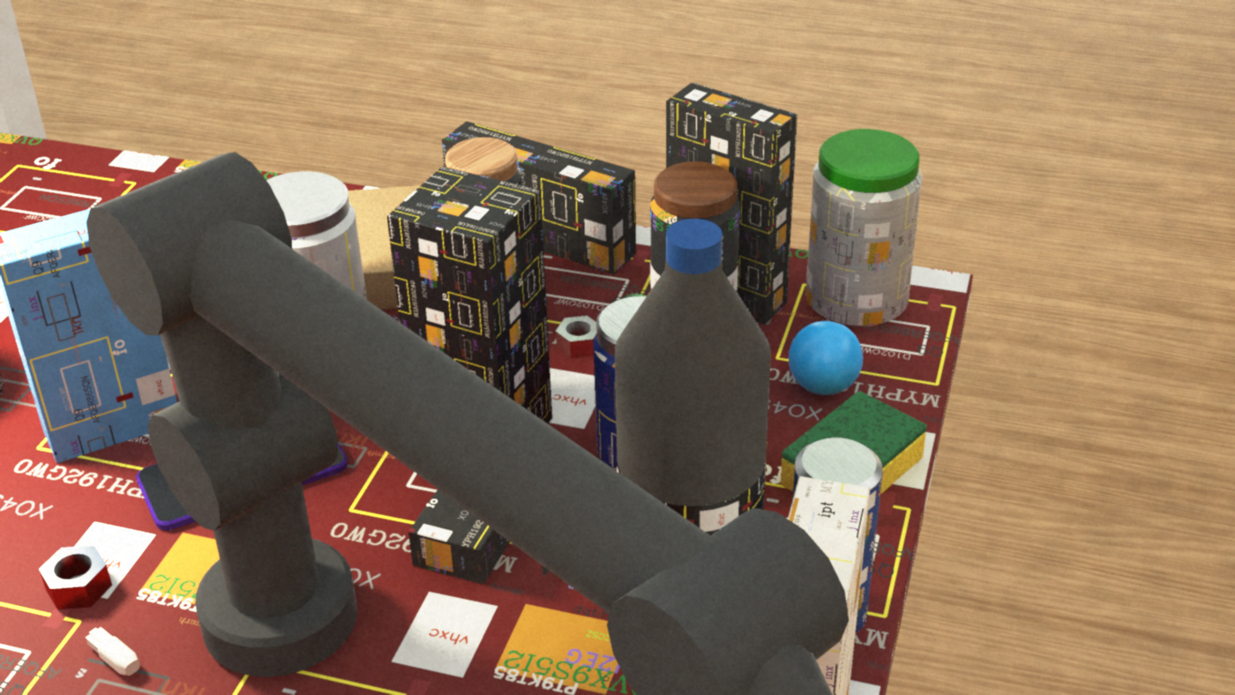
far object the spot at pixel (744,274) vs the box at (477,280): spot at pixel (744,274)
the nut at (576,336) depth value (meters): 1.28
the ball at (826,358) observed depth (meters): 1.21
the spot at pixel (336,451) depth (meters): 0.97
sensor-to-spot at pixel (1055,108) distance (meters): 3.43
